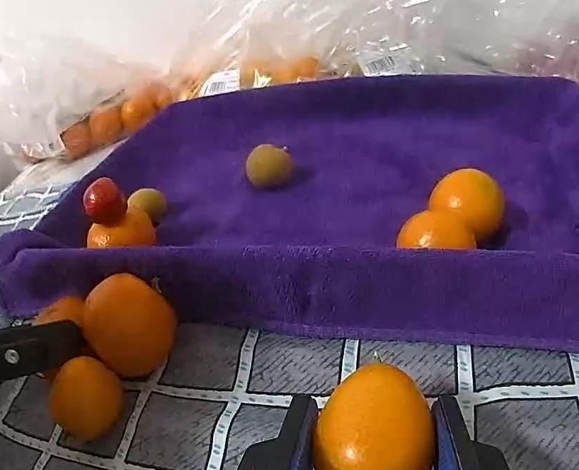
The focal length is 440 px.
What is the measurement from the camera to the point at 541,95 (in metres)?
0.26

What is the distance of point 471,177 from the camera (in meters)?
0.18

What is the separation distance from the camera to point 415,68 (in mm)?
314

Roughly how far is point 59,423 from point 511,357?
174 millimetres

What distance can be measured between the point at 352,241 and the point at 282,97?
0.17m

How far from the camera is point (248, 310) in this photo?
0.565ft

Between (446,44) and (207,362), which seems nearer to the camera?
(207,362)

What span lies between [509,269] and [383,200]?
0.347 feet

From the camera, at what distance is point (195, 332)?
18.6cm

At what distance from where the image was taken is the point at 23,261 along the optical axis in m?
0.22

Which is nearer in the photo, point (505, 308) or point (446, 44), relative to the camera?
point (505, 308)

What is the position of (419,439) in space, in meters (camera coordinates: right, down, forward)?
(0.030, 0.048, 0.091)

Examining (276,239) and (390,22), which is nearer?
(276,239)

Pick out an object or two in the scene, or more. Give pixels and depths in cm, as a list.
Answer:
- purple towel (379, 142): 28.1 cm

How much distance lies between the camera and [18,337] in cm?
14.2

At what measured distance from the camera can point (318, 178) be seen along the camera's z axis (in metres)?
0.26

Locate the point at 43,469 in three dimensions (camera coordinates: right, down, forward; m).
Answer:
(-0.109, 0.091, 0.144)

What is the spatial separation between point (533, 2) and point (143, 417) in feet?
1.11
